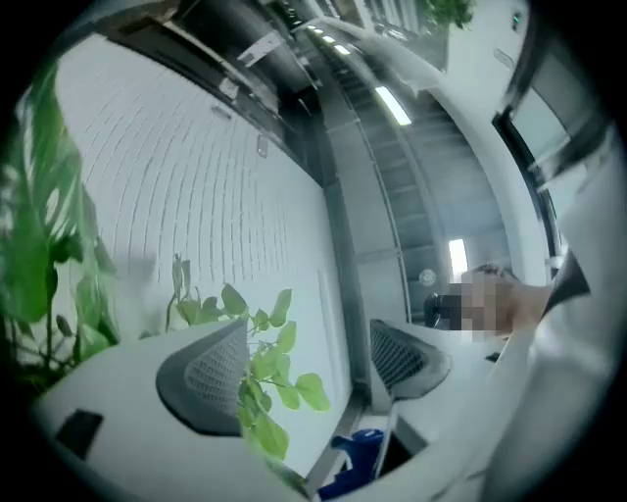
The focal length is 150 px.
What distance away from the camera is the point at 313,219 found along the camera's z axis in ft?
6.273

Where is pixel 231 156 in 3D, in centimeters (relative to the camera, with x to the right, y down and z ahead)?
(-59.5, -70.0, 92.3)

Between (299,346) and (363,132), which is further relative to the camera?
(363,132)

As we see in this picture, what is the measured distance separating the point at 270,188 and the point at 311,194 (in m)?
0.849

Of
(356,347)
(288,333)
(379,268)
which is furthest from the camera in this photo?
(356,347)

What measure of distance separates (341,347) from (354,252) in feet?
4.675

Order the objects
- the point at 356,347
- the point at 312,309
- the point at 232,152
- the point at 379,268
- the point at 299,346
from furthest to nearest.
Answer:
the point at 356,347 → the point at 379,268 → the point at 312,309 → the point at 299,346 → the point at 232,152

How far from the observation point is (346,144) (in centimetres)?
209.5

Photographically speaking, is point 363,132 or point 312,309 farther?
point 363,132

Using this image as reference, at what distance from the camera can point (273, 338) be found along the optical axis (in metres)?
0.997

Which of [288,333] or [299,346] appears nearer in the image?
[288,333]

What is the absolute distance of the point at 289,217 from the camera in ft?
4.780

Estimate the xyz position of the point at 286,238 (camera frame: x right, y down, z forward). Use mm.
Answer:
(-230, -104, 1358)

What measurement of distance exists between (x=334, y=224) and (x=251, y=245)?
1.713 meters

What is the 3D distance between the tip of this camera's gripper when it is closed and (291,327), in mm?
439

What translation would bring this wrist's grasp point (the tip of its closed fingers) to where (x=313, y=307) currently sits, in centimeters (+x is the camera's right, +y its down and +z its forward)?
(2.1, 57.0, 143.1)

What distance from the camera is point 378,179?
1.837 m

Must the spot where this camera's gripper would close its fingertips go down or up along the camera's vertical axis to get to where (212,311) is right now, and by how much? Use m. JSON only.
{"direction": "down", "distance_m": 0.172}

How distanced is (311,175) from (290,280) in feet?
5.406

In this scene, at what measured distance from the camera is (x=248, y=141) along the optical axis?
1.082m

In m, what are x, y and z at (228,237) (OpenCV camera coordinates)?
(-0.512, -0.075, 0.850)

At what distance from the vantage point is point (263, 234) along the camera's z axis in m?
1.111

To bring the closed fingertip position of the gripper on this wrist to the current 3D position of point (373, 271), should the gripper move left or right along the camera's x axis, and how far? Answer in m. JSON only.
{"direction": "right", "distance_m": 0.797}

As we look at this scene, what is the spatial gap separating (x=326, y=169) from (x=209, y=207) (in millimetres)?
2375

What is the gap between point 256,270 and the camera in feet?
3.263

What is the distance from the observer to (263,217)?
114.0cm

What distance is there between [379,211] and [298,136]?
1.909 meters
